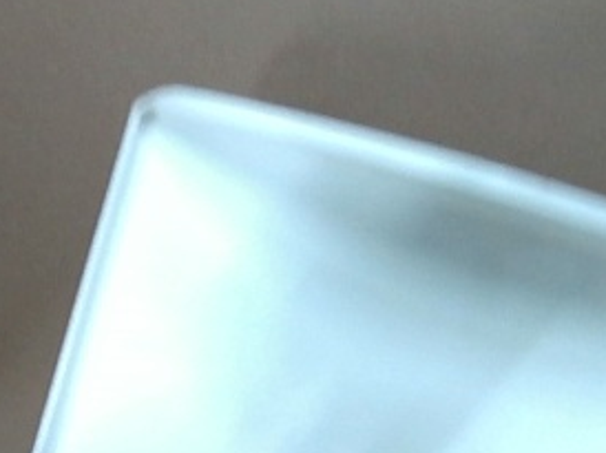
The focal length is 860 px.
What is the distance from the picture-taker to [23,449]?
0.299 metres

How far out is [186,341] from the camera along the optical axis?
0.222 metres

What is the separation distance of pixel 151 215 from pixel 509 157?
0.472 ft

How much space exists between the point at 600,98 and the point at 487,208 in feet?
0.351

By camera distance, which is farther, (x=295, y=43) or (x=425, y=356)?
(x=295, y=43)

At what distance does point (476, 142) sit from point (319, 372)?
0.118 meters

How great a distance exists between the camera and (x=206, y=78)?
0.976 ft

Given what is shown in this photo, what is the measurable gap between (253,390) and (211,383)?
1.1 centimetres

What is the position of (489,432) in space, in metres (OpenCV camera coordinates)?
(0.050, 0.056, 0.231)

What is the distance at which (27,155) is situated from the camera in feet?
0.965

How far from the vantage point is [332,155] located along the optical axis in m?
0.223

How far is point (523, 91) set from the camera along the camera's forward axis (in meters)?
0.306

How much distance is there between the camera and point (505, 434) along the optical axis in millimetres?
231

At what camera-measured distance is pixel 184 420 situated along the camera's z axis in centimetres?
22.3

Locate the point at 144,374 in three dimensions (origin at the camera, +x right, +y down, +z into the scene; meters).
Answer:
(-0.042, 0.039, 0.220)

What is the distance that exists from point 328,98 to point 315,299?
98 millimetres

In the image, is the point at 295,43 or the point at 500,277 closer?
the point at 500,277

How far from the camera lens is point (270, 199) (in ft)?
0.738

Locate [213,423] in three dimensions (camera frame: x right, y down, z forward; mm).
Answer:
(-24, 53, 225)

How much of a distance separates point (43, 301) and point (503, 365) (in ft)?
0.526

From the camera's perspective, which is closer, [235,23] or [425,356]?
[425,356]
